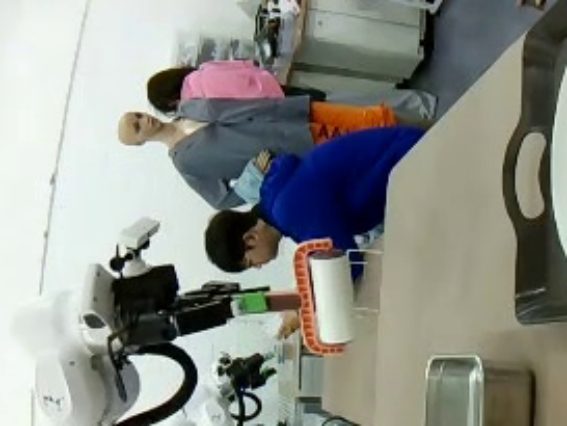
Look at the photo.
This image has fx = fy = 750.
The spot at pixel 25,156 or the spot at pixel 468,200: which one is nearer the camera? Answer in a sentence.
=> The nearer one is the spot at pixel 468,200.
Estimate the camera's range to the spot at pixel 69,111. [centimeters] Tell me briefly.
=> 523 cm or so.
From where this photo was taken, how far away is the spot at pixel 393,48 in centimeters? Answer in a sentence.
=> I'd estimate 458 cm.
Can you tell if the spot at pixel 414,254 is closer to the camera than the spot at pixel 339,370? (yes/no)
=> yes
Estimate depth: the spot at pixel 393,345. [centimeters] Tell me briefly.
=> Roughly 121 cm.
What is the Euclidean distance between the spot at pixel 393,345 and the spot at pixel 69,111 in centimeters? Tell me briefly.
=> ~447 cm
